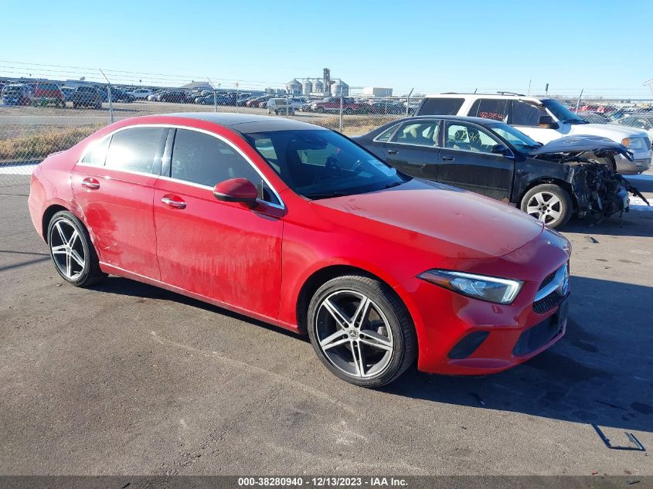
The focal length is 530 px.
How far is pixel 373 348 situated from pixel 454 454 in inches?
31.9

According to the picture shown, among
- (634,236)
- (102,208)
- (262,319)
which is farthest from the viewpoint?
(634,236)

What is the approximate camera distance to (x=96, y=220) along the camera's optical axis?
180 inches

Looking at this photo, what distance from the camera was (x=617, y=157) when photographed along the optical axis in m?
11.2

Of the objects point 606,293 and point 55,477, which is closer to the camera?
point 55,477

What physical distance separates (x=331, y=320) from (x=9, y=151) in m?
14.3

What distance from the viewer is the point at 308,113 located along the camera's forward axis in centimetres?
3344

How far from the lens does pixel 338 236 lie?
10.8ft

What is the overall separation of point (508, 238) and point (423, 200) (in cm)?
71

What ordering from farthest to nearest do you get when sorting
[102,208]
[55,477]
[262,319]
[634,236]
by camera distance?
[634,236]
[102,208]
[262,319]
[55,477]

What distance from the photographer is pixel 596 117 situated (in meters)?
19.5

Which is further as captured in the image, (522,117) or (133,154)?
(522,117)

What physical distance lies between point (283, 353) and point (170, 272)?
3.75 feet

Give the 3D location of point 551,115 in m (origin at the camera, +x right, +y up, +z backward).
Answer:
(4.87, 2.80, -11.50)

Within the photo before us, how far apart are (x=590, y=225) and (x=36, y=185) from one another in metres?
7.61

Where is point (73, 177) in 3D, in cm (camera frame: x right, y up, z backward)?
(-226, 60, -473)

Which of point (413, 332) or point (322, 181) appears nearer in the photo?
point (413, 332)

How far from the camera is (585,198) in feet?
24.7

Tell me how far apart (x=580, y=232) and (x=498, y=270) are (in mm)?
5528

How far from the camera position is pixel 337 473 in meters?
2.60

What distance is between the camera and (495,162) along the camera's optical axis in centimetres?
795

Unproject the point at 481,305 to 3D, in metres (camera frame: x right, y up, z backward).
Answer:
(0.87, -0.34, -2.99)

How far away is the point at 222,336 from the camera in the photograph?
13.3 ft
